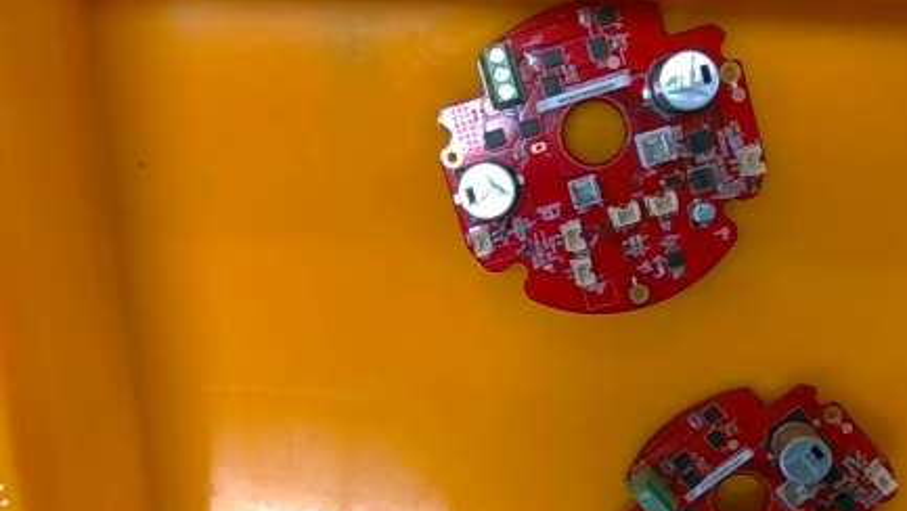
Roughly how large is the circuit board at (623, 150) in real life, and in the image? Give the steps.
Actual span ≈ 9.1 cm
Endpoints: (452, 194), (754, 118)
Span in pixels = √((754 - 452)² + (194 - 118)²) = 311 px
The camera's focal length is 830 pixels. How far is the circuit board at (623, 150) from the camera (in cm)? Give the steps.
Distance from the camera = focal length × actual span / span in pixels = 830 × 9.1 / 311 = 24.3 cm
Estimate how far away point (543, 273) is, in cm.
24.8
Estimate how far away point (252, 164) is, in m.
0.254
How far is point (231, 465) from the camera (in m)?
0.292
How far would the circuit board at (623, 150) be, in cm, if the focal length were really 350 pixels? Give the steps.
Distance from the camera = focal length × actual span / span in pixels = 350 × 9.1 / 311 = 10.2 cm
